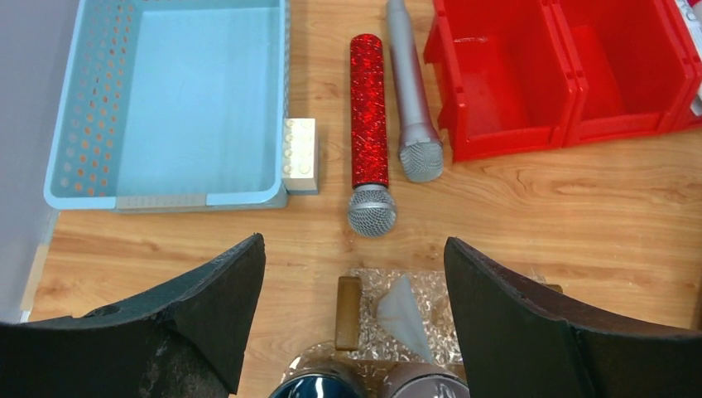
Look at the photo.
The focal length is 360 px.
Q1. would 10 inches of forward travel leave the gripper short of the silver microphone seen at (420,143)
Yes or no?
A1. no

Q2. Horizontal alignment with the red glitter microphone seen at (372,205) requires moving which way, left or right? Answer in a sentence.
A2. To line up with the red glitter microphone seen at (372,205), the gripper must shift right.

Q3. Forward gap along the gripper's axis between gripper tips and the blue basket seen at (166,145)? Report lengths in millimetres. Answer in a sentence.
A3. Along the gripper's pointing direction, the blue basket seen at (166,145) lies ahead of the fingertips by 229 millimetres.

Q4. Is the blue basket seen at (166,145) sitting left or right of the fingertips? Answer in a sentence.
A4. Horizontally, the blue basket seen at (166,145) is offset from the gripper to the left.

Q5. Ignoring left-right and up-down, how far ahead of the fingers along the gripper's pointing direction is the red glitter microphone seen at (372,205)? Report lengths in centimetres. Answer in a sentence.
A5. For the fingertips to be even with the red glitter microphone seen at (372,205), the arm must advance 13.4 centimetres.

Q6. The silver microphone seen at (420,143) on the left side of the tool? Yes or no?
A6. no

